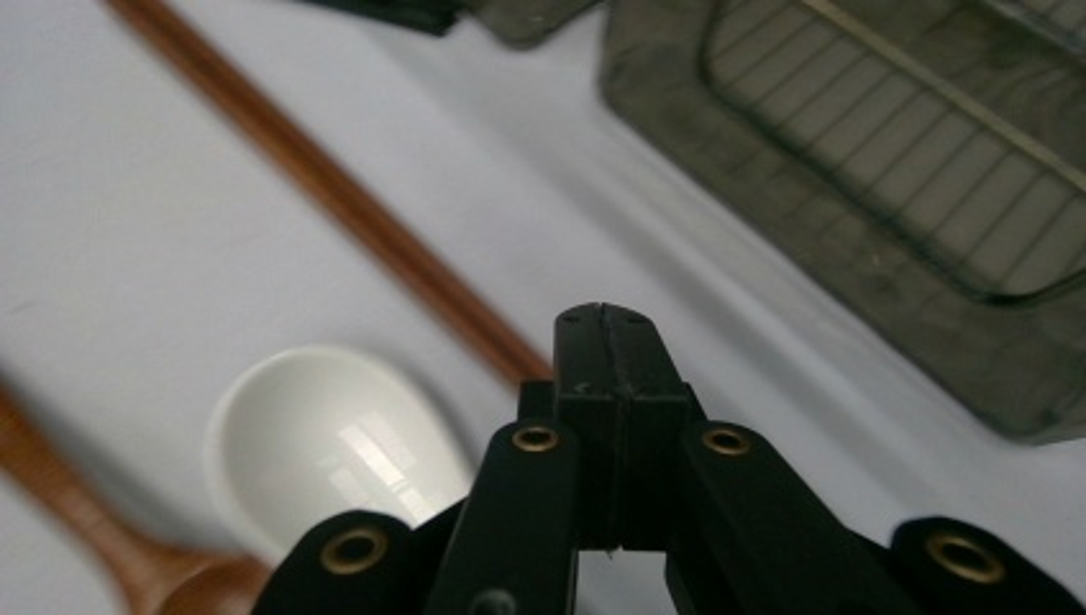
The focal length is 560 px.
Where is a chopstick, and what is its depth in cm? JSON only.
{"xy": [336, 193], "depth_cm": 15.8}
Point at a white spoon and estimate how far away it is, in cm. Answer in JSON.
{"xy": [334, 442], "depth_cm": 11.9}
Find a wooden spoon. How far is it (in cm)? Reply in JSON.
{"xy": [175, 580], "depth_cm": 11.1}
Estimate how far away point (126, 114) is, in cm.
17.0
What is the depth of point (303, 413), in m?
0.118
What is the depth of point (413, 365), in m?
0.138
